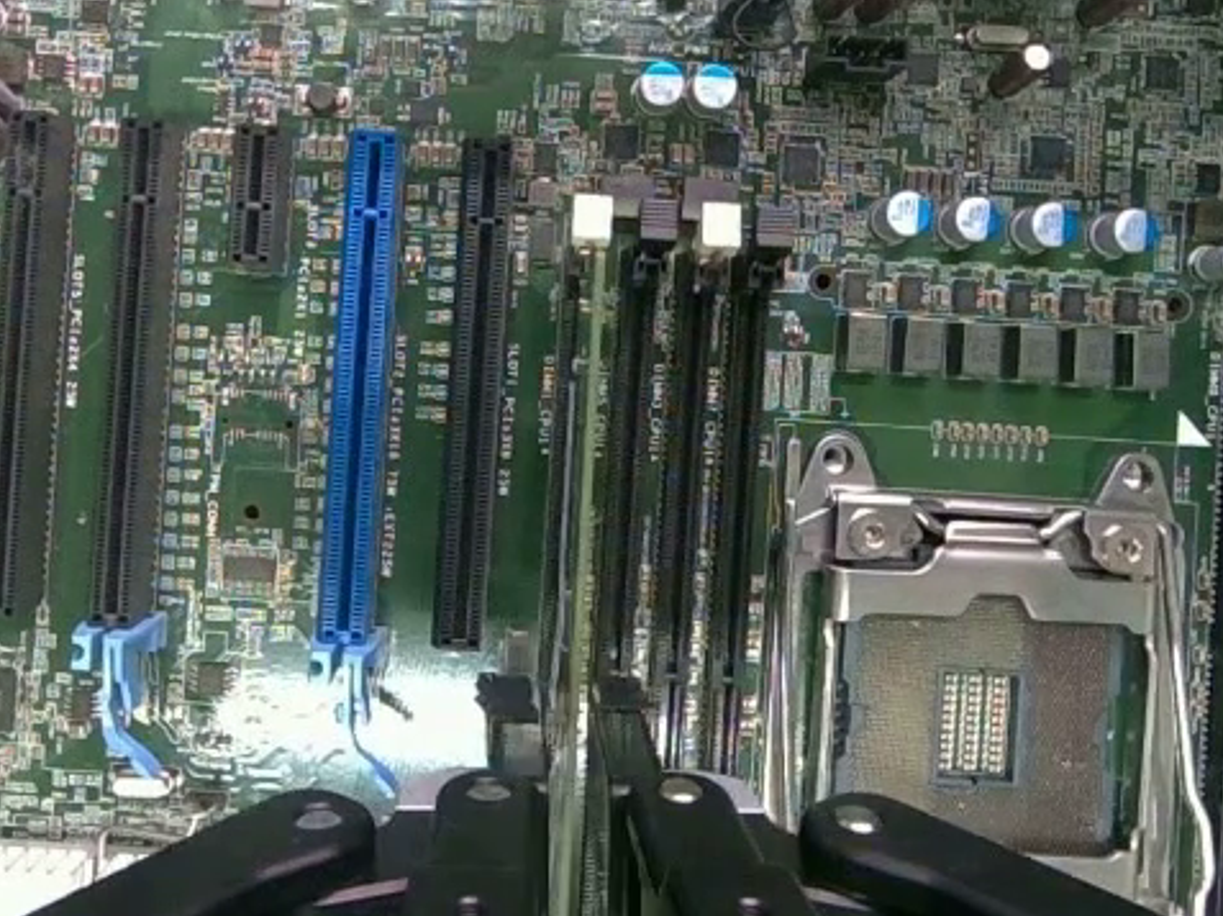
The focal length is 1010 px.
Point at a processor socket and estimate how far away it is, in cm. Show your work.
Position in the image: (980, 694)
Edge pixels: (766, 655), (1186, 687)
Size in pixels = √((1186 − 766)² + (687 − 655)²) = 421 px
True size ≈ 7.6 cm
Distance from the camera = focal length × true size ÷ size in pixels = 1010 × 7.6 ÷ 421 = 18.2 cm
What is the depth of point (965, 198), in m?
0.179
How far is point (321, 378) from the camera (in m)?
0.186
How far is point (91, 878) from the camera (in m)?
0.177
